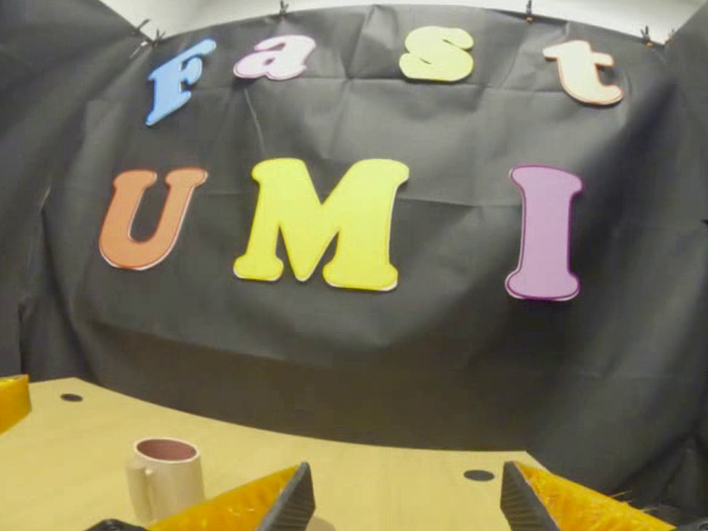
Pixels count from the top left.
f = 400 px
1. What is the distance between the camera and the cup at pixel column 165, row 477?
31.1 cm, roughly.
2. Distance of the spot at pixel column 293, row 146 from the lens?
I'd estimate 88.3 cm.
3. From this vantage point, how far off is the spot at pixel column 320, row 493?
Its depth is about 47.5 cm.
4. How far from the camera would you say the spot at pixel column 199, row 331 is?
79.6 cm, roughly.
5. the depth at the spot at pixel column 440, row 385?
Close to 69.6 cm.
